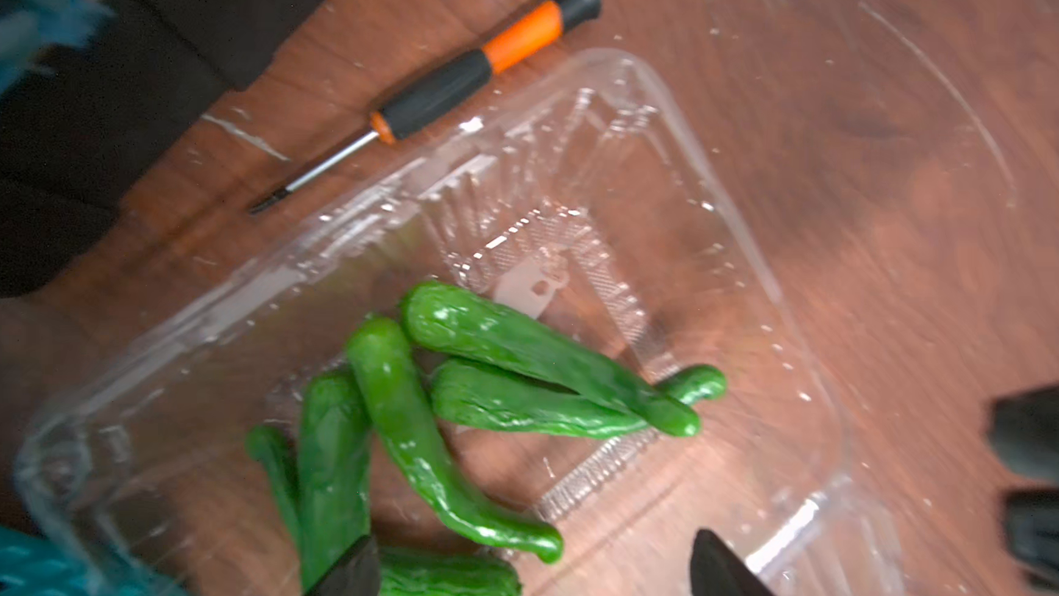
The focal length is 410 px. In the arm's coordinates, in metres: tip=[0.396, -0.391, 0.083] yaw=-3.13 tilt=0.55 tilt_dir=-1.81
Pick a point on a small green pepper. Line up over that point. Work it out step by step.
Small green pepper: at (469, 512)
Where the gripper would land: (518, 457)
Offset right in the image ≈ -0.018 m
Offset up in the image ≈ -0.010 m
Image right, in the arm's axes = (cos(yaw), sin(yaw)) = (cos(-3.13), sin(-3.13)) = (-1.000, -0.012)
Image up, in the arm's axes = (-sin(yaw), cos(yaw)) = (0.012, -1.000)
Move = offset right × image right + offset up × image up = -0.018 × (-1.000, -0.012) + (-0.010) × (0.012, -1.000) = (0.018, 0.010) m
New position = tip + move = (0.396, -0.391) + (0.018, 0.010) = (0.414, -0.381) m
Distance to move = √(0.018² + 0.010²) = 0.021 m
Lined up already (within 0.02 m)? 0.021 ≥ 0.02, so no
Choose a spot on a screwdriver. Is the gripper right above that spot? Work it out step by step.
Screwdriver: at (440, 91)
Where the gripper would land: (518, 457)
Offset right in the image ≈ -0.030 m
Offset up in the image ≈ 0.125 m
Image right, in the arm's axes = (cos(yaw), sin(yaw)) = (cos(-3.13), sin(-3.13)) = (-1.000, -0.012)
Image up, in the arm's axes = (-sin(yaw), cos(yaw)) = (0.012, -1.000)
Move = offset right × image right + offset up × image up = -0.030 × (-1.000, -0.012) + 0.125 × (0.012, -1.000) = (0.032, -0.125) m
New position = tip + move = (0.396, -0.391) + (0.032, -0.125) = (0.428, -0.516) m
Distance to move = √(0.032² + (-0.125)²) = 0.129 m
Lined up (within 0.02 m)? 0.129 ≥ 0.02, so no
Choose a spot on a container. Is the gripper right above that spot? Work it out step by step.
Container: at (566, 207)
Where the gripper would land: (518, 457)
Offset right in the image ≈ 0.019 m
Offset up in the image ≈ 0.092 m
Image right, in the arm's axes = (cos(yaw), sin(yaw)) = (cos(-3.13), sin(-3.13)) = (-1.000, -0.012)
Image up, in the arm's axes = (-sin(yaw), cos(yaw)) = (0.012, -1.000)
Move = offset right × image right + offset up × image up = 0.019 × (-1.000, -0.012) + 0.092 × (0.012, -1.000) = (-0.018, -0.092) m
New position = tip + move = (0.396, -0.391) + (-0.018, -0.092) = (0.378, -0.483) m
Distance to move = √((-0.018)² + (-0.092)²) = 0.094 m
Lined up (within 0.02 m)? 0.094 ≥ 0.02, so no
